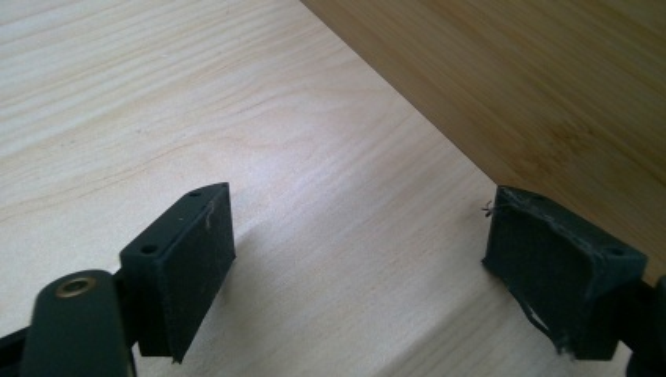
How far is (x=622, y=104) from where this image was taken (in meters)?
0.069

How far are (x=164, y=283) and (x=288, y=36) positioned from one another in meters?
0.120

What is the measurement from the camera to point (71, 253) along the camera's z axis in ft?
0.334

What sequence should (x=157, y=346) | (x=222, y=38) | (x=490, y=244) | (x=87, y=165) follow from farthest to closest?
(x=222, y=38) > (x=87, y=165) > (x=490, y=244) > (x=157, y=346)

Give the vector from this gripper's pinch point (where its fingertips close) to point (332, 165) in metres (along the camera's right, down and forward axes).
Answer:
(-0.010, -0.015, 0.003)

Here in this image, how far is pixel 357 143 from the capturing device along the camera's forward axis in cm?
12.0

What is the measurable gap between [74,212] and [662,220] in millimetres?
159

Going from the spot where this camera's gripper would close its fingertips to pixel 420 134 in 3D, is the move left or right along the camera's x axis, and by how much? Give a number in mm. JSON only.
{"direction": "right", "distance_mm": 22}

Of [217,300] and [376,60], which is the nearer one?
[217,300]

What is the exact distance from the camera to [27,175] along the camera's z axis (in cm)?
11.5

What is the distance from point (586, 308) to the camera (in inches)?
2.49

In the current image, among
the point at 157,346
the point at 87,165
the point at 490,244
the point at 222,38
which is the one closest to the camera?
the point at 157,346

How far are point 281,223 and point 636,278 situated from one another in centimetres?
8.4

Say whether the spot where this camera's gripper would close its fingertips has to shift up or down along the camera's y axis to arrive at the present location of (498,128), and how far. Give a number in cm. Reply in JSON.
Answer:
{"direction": "up", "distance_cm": 2.5}

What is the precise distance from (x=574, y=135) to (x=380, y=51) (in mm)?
72

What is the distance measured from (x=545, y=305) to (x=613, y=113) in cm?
4.3

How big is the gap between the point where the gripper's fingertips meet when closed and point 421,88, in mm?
48

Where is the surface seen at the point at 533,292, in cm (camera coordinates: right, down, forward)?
(4.5, 2.4, 7.6)

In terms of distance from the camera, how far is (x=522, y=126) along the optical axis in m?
0.092

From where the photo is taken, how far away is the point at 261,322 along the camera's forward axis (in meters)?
0.093

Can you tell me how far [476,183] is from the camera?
11.3 cm

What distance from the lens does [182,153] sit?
0.118m

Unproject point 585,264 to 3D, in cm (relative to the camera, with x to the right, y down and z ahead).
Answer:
(4.7, 1.4, 6.3)

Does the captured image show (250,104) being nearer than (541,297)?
No

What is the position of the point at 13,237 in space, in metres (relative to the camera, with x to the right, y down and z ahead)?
(-0.098, 0.015, 0.104)

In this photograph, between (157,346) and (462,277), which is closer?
(157,346)
